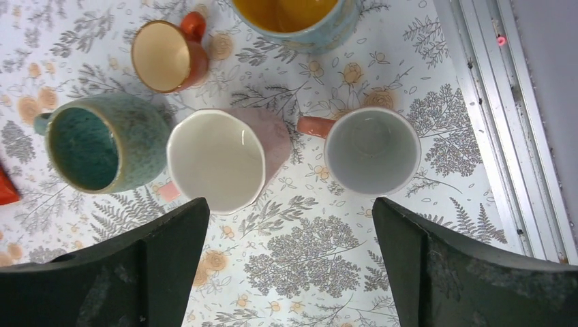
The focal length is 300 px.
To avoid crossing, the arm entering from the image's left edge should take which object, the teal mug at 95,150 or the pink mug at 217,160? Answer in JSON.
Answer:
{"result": "the teal mug"}
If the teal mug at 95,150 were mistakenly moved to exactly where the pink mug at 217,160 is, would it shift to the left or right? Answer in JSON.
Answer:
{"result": "right"}
